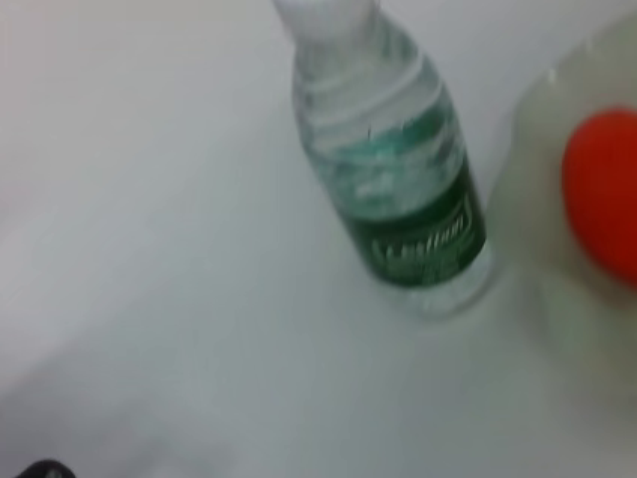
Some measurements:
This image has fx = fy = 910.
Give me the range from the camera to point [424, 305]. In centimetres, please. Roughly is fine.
40 cm

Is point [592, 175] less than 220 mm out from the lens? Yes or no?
no

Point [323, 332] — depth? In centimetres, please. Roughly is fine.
42 cm

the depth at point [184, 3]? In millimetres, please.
608 mm

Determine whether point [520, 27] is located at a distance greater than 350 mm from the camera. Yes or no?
yes

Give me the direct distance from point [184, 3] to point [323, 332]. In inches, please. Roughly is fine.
11 in

